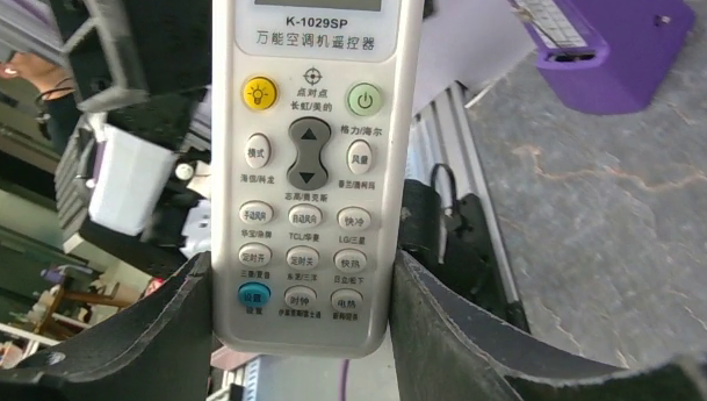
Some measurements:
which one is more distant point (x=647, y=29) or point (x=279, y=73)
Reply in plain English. I think point (x=647, y=29).
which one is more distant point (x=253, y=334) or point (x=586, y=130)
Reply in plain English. I think point (x=586, y=130).
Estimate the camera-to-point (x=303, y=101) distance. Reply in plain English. Approximately 4.5 inches.
